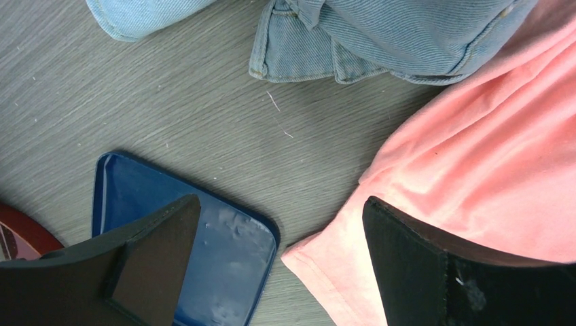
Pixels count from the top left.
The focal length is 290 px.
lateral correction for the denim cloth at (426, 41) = Right
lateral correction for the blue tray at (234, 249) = Left
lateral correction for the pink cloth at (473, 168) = Right
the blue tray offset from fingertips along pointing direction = 3.2 cm
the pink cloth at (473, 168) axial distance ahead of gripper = 3.2 cm
